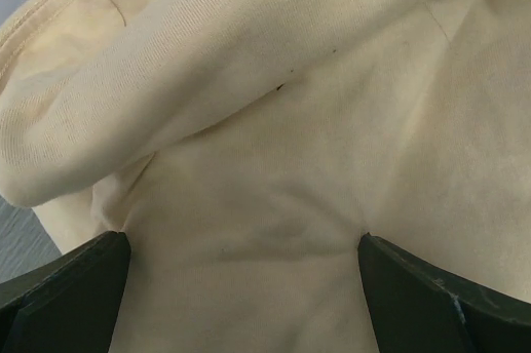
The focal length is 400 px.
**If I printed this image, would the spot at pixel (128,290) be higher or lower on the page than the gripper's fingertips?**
Lower

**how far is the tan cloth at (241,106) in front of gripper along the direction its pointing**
~1.5 centimetres

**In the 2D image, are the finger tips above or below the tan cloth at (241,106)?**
Below

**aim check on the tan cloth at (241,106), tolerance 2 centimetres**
No

